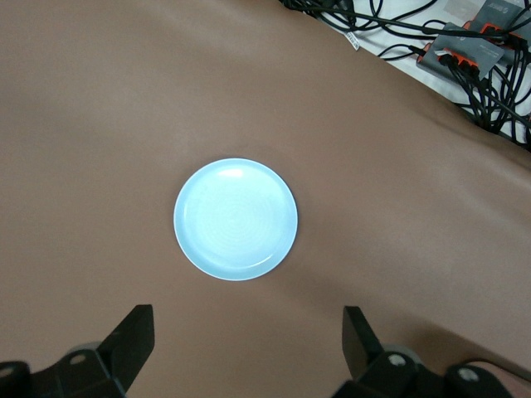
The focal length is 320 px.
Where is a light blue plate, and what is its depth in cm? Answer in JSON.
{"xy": [235, 215], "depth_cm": 49.5}
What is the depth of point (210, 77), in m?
0.484
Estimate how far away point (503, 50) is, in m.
0.437
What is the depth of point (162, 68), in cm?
48.2
